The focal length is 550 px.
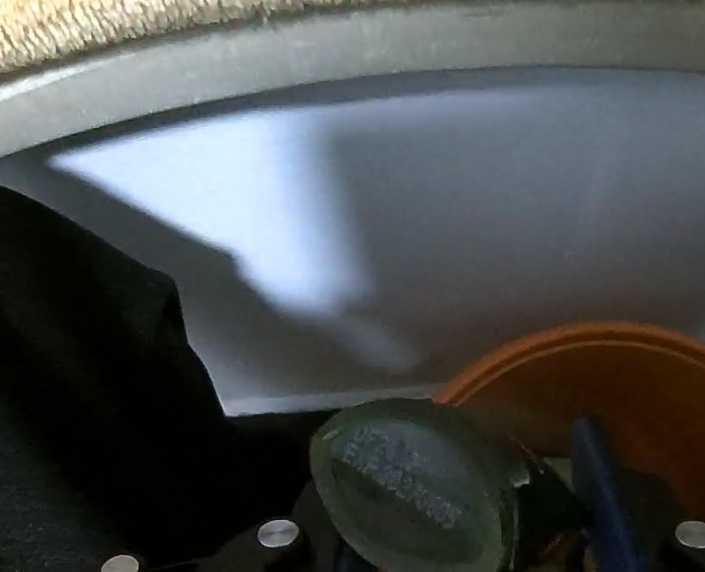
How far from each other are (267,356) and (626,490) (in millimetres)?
284

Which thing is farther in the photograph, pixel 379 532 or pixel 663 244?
pixel 663 244

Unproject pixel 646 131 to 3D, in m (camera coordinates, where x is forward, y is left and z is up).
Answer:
(0.159, -0.097, 0.054)

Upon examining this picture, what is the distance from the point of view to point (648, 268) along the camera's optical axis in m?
0.251

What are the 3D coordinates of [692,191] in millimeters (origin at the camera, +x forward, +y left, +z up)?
(189, -137, 41)

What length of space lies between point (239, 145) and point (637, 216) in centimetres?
16.3

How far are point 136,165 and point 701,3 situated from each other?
174 mm

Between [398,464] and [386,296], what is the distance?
0.199 m

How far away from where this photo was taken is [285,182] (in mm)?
190

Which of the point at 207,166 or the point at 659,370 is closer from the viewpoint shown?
the point at 207,166

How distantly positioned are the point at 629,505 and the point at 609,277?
20.9cm

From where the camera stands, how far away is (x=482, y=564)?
0.247 feet

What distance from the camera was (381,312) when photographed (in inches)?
11.55

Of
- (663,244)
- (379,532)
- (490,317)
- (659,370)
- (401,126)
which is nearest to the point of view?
(379,532)

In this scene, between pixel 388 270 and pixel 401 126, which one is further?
pixel 388 270

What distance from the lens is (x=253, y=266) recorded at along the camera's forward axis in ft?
0.800

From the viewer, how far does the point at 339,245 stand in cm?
23.0

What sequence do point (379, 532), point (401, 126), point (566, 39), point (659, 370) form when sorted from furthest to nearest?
point (659, 370)
point (401, 126)
point (566, 39)
point (379, 532)

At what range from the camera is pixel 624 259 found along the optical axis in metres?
0.244

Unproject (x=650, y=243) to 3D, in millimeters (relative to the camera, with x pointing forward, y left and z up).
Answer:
(228, -139, 21)

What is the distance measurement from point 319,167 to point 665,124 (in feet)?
0.390

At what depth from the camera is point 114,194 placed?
19.0 centimetres

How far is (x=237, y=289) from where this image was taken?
0.862ft
